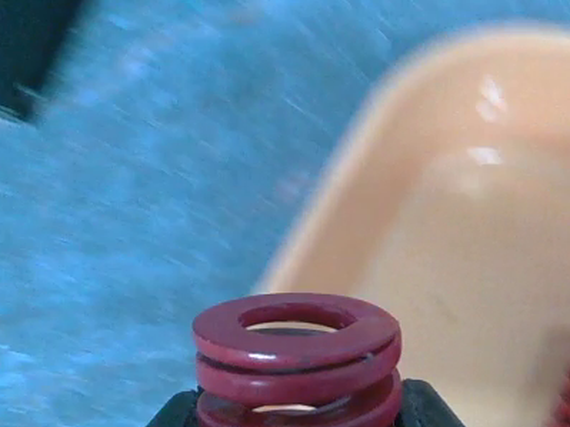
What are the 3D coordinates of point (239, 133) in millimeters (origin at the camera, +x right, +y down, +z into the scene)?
(-21, -37, 256)

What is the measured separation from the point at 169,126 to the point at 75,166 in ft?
0.164

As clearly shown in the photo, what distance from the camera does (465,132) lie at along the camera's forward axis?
0.221m

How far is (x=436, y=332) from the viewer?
8.26 inches

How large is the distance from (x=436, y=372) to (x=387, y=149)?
86 mm

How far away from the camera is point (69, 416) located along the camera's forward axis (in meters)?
0.228

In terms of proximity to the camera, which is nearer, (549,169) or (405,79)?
(405,79)

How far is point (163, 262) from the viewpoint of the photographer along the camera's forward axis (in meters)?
0.242

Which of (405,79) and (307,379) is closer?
(307,379)

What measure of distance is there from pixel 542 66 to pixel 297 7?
0.132 metres

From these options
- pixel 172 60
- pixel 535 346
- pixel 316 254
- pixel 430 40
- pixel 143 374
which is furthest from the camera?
pixel 172 60

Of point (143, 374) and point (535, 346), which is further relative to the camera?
point (143, 374)

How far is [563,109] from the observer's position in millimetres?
192

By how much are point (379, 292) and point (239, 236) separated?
0.212ft

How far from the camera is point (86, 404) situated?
0.749 feet

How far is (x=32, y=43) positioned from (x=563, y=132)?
0.803 feet

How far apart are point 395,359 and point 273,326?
28 mm

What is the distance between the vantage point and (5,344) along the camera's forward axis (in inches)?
9.58

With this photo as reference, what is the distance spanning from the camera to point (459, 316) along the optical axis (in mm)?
210

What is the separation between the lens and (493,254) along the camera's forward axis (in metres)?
0.215

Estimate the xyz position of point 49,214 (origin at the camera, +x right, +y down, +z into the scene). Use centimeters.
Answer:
(-11.1, 0.1, 26.0)

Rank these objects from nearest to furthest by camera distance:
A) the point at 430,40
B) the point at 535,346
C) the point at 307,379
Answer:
1. the point at 307,379
2. the point at 535,346
3. the point at 430,40

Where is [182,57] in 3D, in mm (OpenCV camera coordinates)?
(-51, -77, 275)
